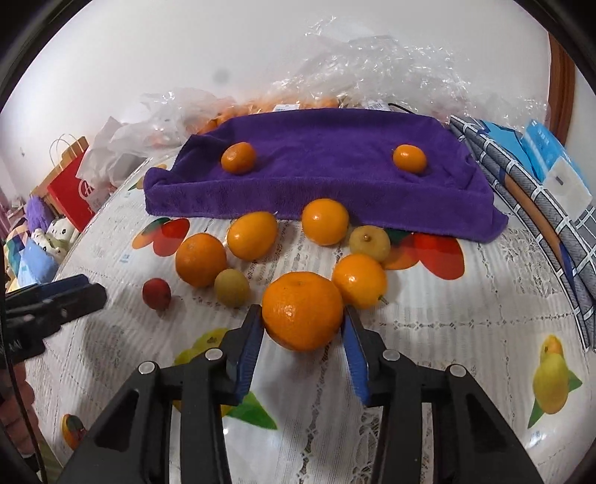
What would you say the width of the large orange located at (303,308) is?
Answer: 1.5 in
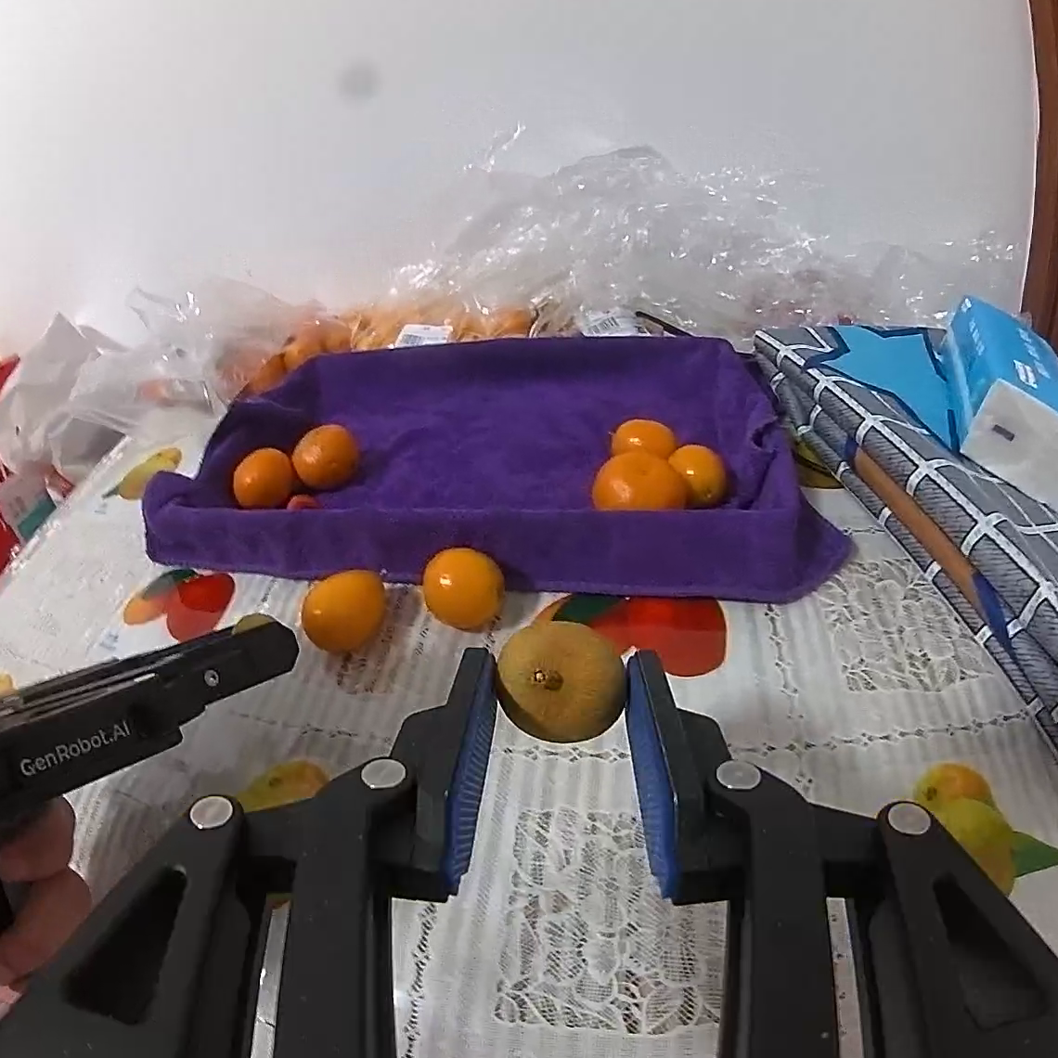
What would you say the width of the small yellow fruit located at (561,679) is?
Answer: 1.0 in
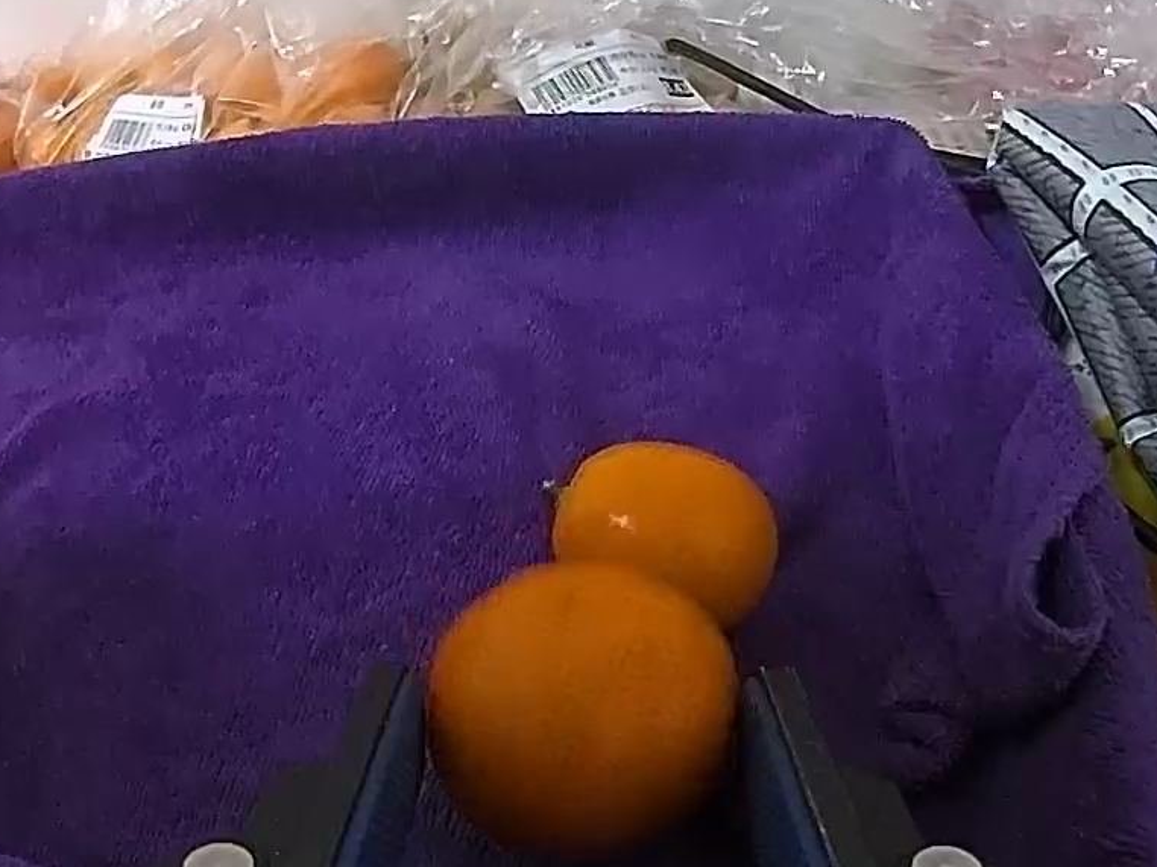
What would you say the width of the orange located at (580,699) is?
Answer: 1.5 in
